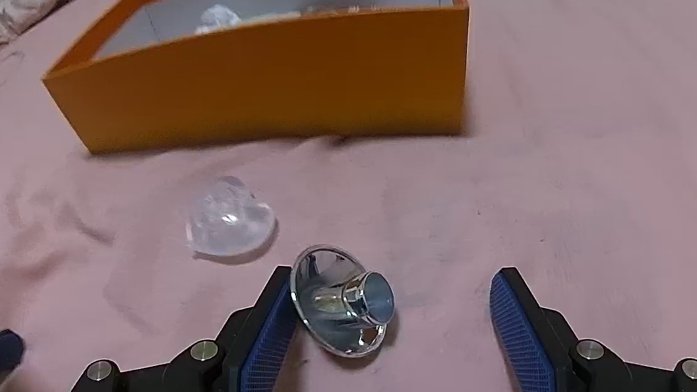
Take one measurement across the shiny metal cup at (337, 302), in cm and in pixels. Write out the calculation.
True size ≈ 3.3 cm
Opposite edges: (291, 272), (386, 334)
Size in the image = √((386 - 291)² + (334 - 272)²) = 113 px
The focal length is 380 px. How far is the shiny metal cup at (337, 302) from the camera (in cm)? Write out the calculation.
Distance from the camera = focal length × true size / size in the image = 380 × 3.3 / 113 = 11.1 cm
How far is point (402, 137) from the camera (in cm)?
17.3
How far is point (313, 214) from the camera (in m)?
0.15
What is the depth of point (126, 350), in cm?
10.9
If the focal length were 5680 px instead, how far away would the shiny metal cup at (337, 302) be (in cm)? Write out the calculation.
Distance from the camera = focal length × true size / size in the image = 5680 × 3.3 / 113 = 165.9 cm
